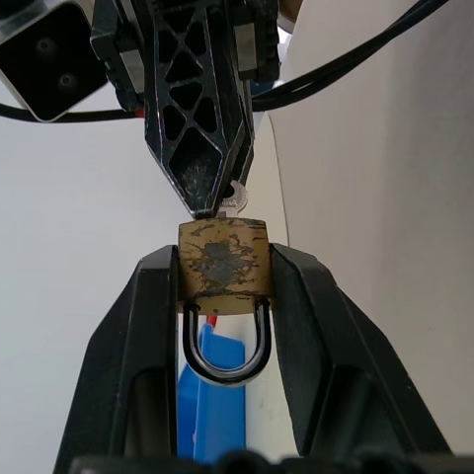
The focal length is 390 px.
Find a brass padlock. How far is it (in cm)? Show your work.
Position in the image: (224, 252)
Edges: (224, 218), (227, 314)
Size in pixels = √((227 - 224)² + (314 - 218)²) = 96 px
True size ≈ 2.4 cm
Depth = focal length × true size / size in pixels = 390 × 2.4 / 96 = 9.8 cm
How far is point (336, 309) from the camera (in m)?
0.069
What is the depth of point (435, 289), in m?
0.206
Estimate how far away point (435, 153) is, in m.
0.227
